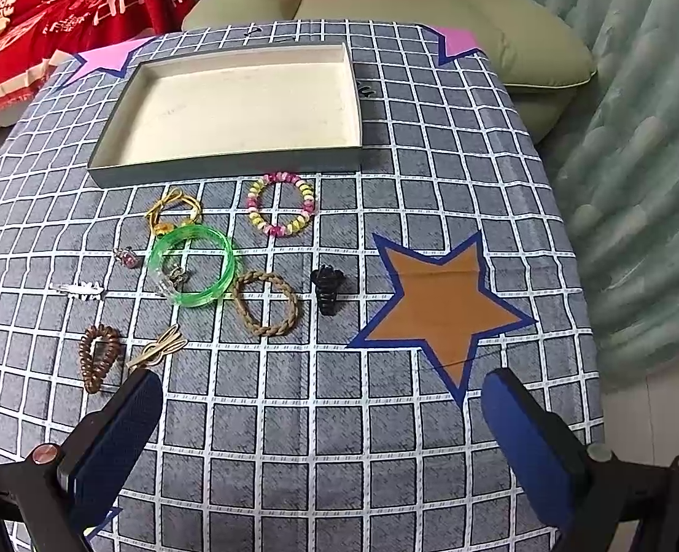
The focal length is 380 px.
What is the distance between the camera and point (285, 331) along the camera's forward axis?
0.958 feet

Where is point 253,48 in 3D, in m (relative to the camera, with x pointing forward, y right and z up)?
(0.421, -0.110, 0.297)

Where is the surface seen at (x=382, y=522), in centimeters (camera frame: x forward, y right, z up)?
(23.1, 3.3, -17.8)

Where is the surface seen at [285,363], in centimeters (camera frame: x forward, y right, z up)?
(28.1, -4.1, -6.7)

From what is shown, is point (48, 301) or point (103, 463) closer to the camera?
point (103, 463)

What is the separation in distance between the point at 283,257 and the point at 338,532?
0.23 meters

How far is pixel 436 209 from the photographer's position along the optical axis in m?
0.35

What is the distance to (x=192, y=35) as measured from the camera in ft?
1.64

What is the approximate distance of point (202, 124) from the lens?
0.39m

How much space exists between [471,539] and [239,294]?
272 millimetres

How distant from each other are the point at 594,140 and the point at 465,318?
2.459 feet

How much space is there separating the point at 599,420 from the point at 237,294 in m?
0.34

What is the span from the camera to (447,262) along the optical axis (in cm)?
32.5

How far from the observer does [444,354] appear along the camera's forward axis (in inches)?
11.34

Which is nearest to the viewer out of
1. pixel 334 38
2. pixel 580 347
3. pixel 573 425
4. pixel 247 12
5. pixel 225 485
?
pixel 225 485

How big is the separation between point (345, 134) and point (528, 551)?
0.44 meters

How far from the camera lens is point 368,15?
72.2 centimetres

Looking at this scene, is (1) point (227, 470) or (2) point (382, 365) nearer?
(1) point (227, 470)

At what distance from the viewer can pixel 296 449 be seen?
0.829 ft

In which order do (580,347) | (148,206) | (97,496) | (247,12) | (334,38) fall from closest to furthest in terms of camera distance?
(97,496) < (580,347) < (148,206) < (334,38) < (247,12)

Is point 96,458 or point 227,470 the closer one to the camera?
point 96,458

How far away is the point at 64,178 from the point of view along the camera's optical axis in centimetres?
35.9

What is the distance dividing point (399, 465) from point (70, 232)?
14.96 inches
